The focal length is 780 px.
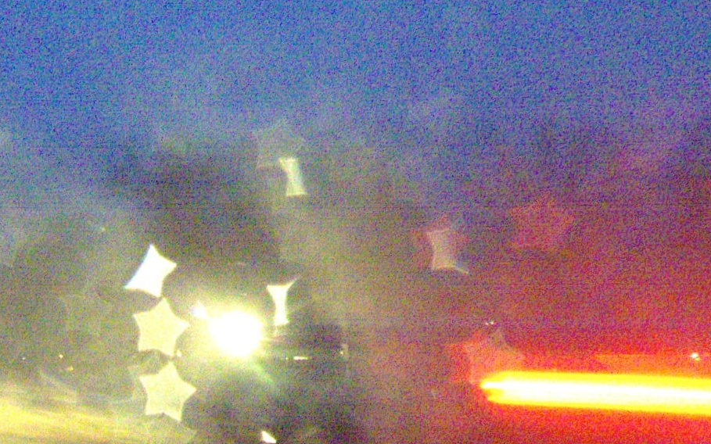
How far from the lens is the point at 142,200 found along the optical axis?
57.7 meters

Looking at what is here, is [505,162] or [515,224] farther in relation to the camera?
[505,162]

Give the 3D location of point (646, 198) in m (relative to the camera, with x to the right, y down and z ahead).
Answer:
(19.76, -1.34, 59.39)

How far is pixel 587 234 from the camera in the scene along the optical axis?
2428 inches

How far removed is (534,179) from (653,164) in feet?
36.5

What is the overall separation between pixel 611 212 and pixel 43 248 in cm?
5058

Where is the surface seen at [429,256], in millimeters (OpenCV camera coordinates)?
(5804, 2822, 66325)

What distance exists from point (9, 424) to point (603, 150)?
185ft

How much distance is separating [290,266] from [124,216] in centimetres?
2127

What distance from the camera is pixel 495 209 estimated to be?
60618mm

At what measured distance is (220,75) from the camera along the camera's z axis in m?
1.85

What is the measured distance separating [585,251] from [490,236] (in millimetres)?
6776

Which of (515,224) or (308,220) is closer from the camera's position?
(515,224)

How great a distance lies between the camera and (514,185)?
56346mm

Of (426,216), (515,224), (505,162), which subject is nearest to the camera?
(515,224)

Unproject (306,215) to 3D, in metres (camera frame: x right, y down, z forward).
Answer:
(-4.31, -0.56, 67.03)

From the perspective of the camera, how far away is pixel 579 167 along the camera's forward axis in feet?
197

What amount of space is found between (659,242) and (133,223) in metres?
37.8

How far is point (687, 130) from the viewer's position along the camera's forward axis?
213 feet

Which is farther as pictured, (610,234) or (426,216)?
(426,216)

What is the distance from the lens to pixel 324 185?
209ft

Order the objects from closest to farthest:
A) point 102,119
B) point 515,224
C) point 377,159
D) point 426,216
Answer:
point 102,119 < point 515,224 < point 377,159 < point 426,216

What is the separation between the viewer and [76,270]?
71457 mm
